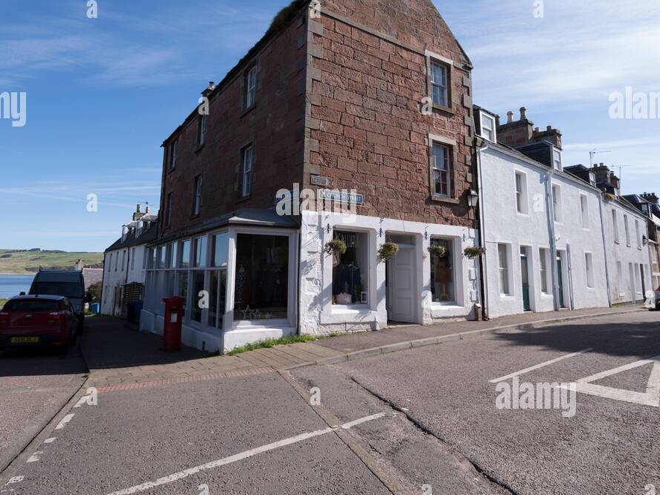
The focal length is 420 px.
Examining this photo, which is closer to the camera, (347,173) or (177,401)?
(177,401)

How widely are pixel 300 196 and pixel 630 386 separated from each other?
7.82 m

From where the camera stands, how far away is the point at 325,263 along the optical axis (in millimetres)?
11327

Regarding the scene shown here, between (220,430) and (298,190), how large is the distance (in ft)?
24.1

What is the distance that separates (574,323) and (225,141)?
14.4m

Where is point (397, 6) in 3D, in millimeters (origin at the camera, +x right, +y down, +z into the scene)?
(2310, -8291, 14242)

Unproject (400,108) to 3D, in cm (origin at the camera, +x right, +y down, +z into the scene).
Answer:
(229, -456, 1361)

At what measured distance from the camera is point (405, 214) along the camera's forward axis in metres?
13.2

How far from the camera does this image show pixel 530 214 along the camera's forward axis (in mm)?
18384

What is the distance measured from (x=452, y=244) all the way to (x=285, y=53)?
27.7 ft

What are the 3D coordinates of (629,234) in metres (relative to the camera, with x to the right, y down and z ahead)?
(19.85, -0.90, 28.43)

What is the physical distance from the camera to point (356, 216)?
12.0m

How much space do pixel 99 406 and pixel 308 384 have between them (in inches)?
124

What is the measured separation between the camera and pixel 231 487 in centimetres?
356

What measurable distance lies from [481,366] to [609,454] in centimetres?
377

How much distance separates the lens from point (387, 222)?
12652mm

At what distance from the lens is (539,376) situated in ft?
23.0

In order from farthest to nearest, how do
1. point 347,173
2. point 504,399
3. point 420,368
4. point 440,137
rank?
point 440,137 → point 347,173 → point 420,368 → point 504,399

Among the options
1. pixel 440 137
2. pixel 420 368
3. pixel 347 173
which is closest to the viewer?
pixel 420 368

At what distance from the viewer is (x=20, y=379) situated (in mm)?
7964

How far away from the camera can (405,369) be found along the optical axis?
7.87 meters

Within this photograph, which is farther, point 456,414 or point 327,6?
point 327,6

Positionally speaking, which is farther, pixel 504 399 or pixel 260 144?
pixel 260 144
